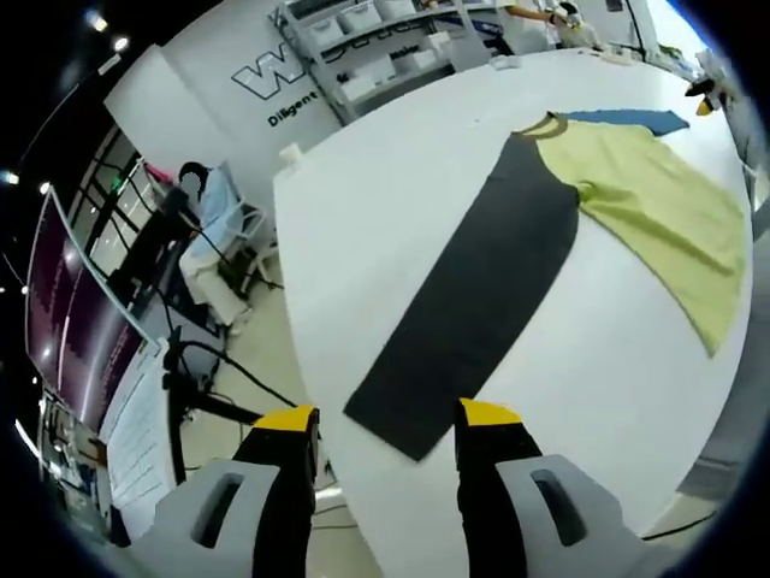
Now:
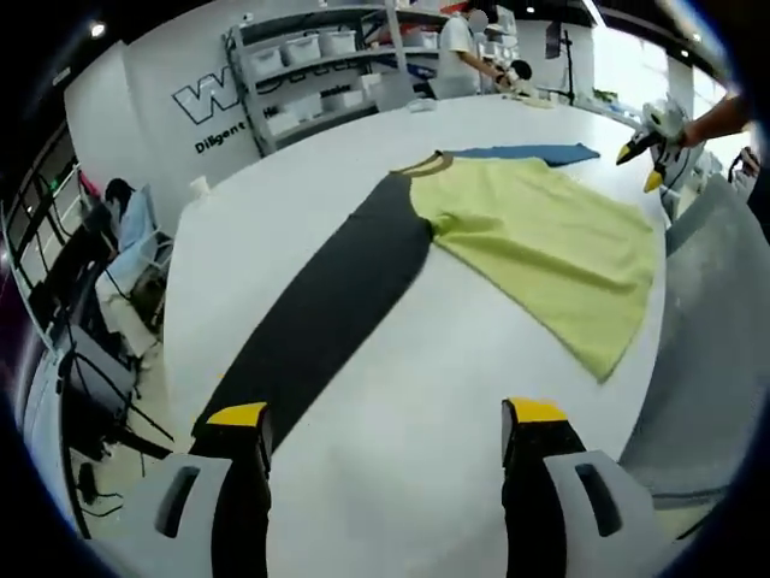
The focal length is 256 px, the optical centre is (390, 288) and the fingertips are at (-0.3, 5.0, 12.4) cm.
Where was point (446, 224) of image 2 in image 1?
[589, 191]
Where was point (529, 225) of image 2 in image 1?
[655, 200]
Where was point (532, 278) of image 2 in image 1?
[668, 256]
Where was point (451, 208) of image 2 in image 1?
[589, 176]
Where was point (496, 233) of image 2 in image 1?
[632, 205]
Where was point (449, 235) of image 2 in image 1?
[591, 203]
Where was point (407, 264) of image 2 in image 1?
[564, 230]
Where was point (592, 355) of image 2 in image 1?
[707, 331]
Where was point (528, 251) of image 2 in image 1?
[662, 227]
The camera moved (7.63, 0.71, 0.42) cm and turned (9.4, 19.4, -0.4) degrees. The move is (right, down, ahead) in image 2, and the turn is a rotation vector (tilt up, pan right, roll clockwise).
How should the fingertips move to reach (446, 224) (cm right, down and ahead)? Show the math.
In image 1: (589, 191)
Lens distortion: too large to triangulate
Depth by eye ≈ 27.4 cm
Right of the camera ≈ 6.3 cm
Down from the camera ≈ -7.1 cm
From the fingertips = (right, down, depth) − fingertips = (6.3, -7.1, 27.4) − (-0.3, 5.0, 12.4) = (6.6, -12.1, 15.0) cm
Would closing now pinch that exact spot? no
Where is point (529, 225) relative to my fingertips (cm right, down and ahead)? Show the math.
In image 1: (655, 200)
Lens distortion: too large to triangulate
Depth by eye ≈ 27.2 cm
Right of the camera ≈ 17.0 cm
Down from the camera ≈ -7.6 cm
From the fingertips = (right, down, depth) − fingertips = (17.0, -7.6, 27.2) − (-0.3, 5.0, 12.4) = (17.3, -12.6, 14.8) cm
Would closing now pinch that exact spot? no
